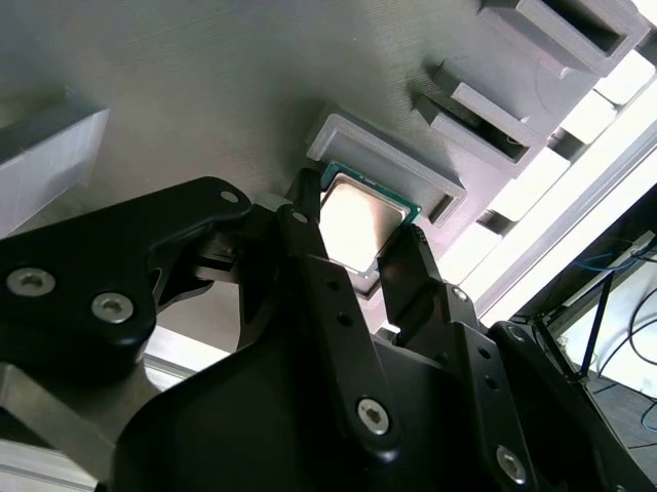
Tell me the distance from the viewpoint to the cpu at x=358, y=218.

approx. 5.9 in

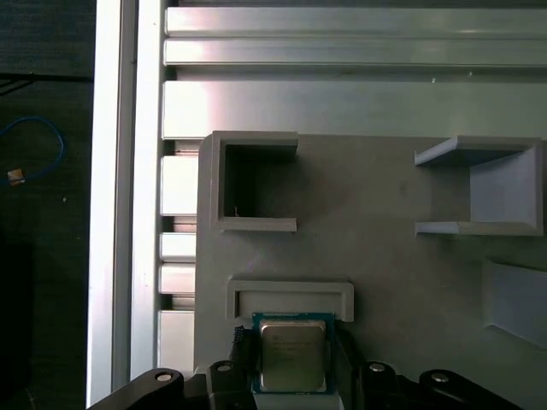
Tell me the distance from the viewpoint to the grey fixture plate at x=385, y=223.

approx. 6.5 in

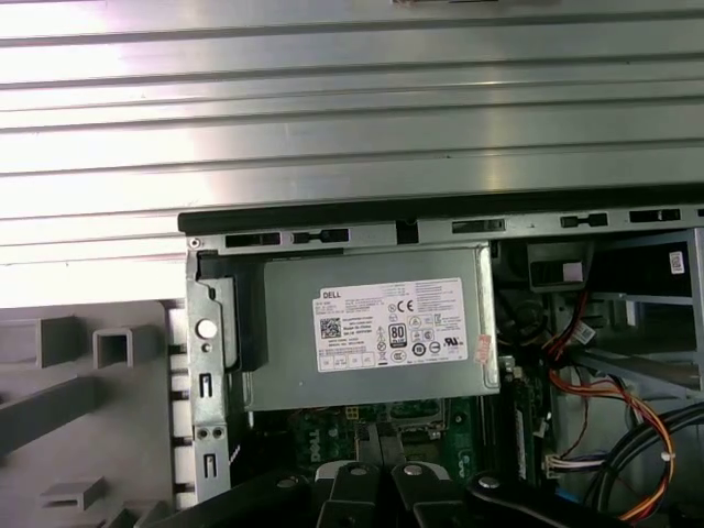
Tell me the distance from the viewpoint to pixel x=46, y=297.

approx. 14.8 in

